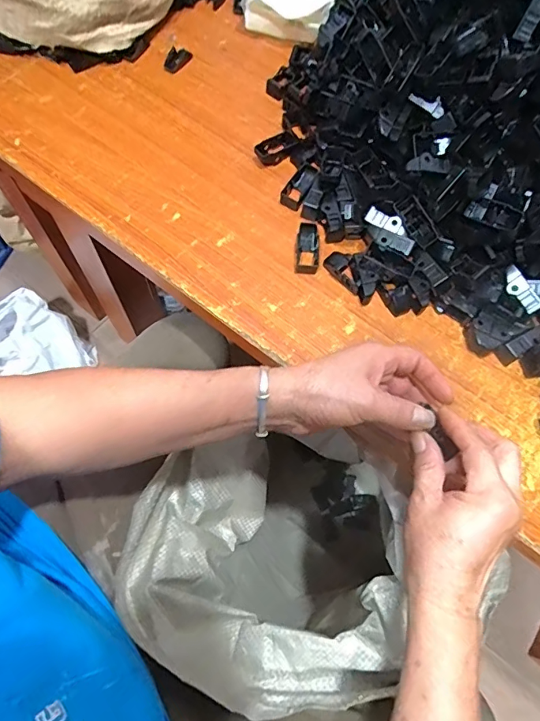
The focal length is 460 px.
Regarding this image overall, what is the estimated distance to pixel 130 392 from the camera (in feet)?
1.09

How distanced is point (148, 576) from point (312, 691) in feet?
0.62

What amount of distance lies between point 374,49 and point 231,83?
0.590ft

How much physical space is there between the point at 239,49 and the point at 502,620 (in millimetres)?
1107

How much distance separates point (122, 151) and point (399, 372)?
0.38 meters

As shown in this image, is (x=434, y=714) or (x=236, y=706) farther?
(x=236, y=706)

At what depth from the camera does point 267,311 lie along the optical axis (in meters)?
0.45

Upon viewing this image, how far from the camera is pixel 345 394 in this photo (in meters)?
0.33

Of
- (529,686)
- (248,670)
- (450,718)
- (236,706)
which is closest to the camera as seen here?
(450,718)

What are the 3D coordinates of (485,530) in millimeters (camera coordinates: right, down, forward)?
(141, 111, 300)

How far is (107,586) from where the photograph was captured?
41.9cm

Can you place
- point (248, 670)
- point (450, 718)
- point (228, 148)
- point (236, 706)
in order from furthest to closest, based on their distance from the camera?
point (228, 148) > point (248, 670) > point (236, 706) > point (450, 718)

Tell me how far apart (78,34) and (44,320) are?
556 mm

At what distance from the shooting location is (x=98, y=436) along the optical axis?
1.063 ft

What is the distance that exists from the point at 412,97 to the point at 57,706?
0.58 m

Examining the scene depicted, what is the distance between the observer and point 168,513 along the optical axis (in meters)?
0.51

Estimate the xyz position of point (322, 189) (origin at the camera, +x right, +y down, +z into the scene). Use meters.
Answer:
(0.056, -0.180, 0.482)

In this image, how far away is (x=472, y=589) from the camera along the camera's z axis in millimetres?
302

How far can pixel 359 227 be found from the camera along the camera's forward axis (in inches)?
18.07

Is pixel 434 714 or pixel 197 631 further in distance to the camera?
pixel 197 631

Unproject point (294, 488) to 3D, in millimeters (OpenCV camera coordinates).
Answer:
(51, 266, 951)

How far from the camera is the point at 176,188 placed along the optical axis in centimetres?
49.5

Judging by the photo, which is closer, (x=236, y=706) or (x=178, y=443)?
(x=178, y=443)
